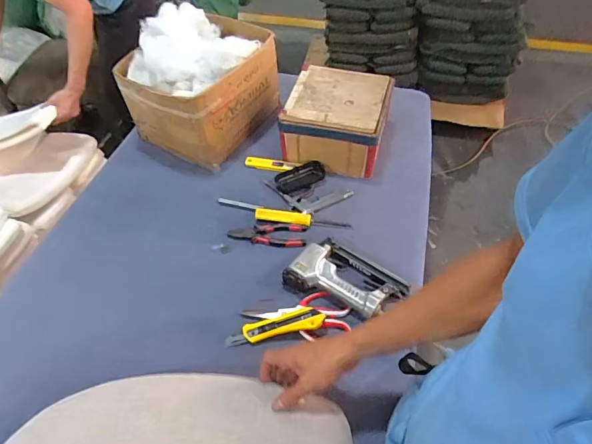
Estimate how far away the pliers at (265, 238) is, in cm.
83.0
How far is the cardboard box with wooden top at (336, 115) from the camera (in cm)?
94.7
